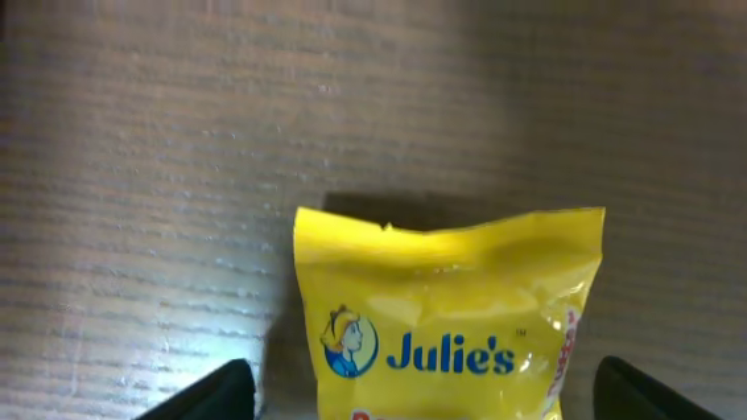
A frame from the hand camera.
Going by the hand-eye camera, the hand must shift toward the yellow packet up.
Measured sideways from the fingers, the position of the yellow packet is 0.5 centimeters to the right.
